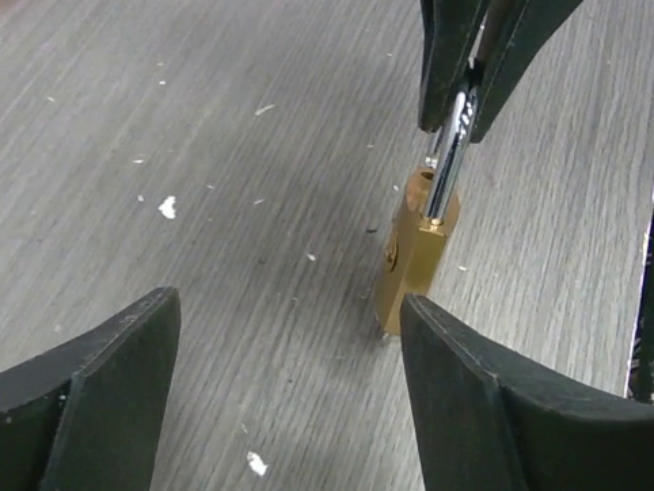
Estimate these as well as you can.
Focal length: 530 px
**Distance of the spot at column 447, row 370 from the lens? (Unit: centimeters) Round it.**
It's 11 cm away.

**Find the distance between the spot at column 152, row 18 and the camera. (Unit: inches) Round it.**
Estimated at 10 in.

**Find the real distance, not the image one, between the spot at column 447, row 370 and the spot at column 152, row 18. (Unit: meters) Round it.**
It's about 0.24 m.

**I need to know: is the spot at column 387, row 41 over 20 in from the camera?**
no

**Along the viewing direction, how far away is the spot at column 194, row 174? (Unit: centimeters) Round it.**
Its depth is about 23 cm.

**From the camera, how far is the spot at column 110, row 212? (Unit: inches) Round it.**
8 in, roughly.

